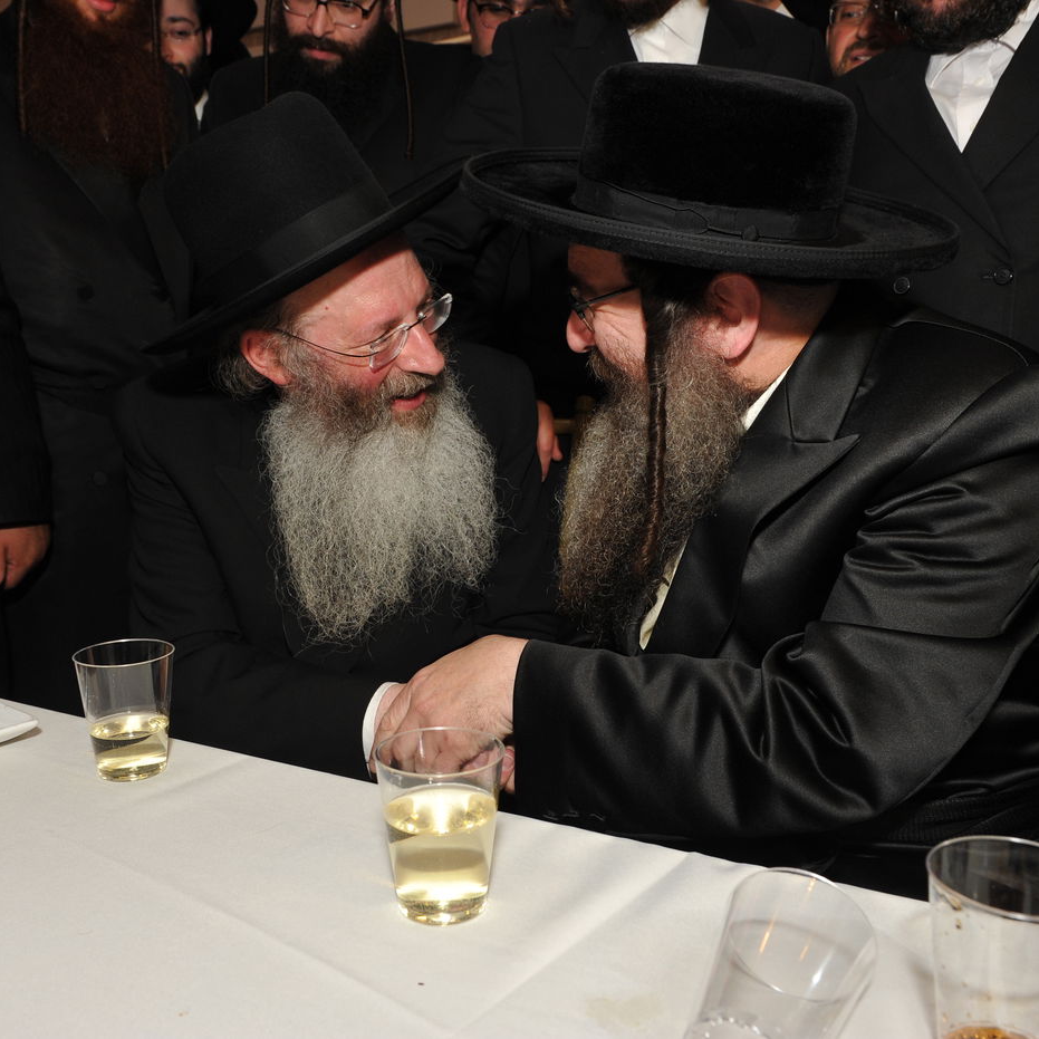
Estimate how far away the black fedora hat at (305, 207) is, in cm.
91.2
